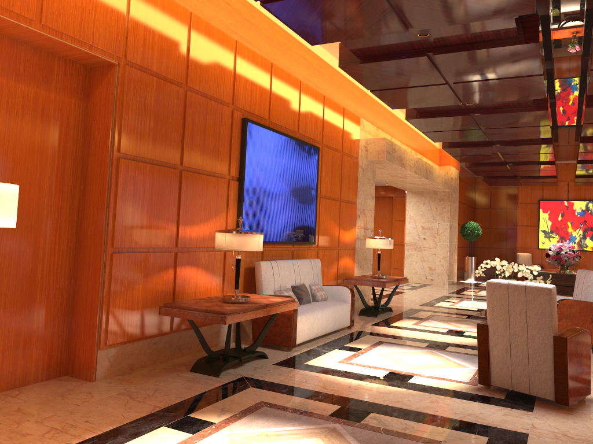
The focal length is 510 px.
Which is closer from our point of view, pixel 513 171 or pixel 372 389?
pixel 372 389

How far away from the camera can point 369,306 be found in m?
8.46

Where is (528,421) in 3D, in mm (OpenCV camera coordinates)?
(1666, 1585, 3686)

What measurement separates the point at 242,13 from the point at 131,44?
1.94m

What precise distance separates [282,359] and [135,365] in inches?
57.1

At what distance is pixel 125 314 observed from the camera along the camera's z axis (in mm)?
4382

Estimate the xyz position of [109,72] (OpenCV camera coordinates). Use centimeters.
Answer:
(-159, -109, 434)

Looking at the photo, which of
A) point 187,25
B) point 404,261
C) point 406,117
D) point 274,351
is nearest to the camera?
point 187,25

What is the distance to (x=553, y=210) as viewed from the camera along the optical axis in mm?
17902

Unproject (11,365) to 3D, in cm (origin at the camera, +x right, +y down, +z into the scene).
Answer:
(-215, 124, 388)

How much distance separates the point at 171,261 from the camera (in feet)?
16.0

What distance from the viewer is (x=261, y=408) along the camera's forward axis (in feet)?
12.2

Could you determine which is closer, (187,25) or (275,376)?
(275,376)

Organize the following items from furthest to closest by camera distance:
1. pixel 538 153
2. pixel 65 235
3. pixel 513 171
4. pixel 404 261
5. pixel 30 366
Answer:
pixel 404 261, pixel 513 171, pixel 538 153, pixel 65 235, pixel 30 366

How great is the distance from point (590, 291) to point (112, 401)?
5894mm

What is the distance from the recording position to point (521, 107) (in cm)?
783

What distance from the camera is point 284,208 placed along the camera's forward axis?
22.1 feet

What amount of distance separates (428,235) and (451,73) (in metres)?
9.66

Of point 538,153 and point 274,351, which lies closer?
point 274,351

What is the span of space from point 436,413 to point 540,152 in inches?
352

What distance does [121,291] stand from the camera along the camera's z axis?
4.34 meters

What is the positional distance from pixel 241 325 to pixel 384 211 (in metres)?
12.2

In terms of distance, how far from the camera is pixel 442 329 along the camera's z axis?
24.1 ft
